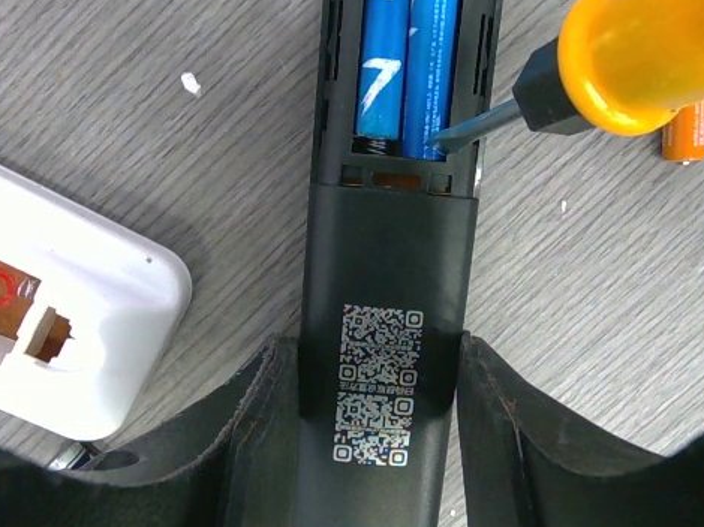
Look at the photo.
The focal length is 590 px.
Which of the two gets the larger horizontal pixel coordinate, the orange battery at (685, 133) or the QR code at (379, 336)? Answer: the orange battery
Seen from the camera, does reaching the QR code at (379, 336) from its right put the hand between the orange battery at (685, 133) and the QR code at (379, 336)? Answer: yes
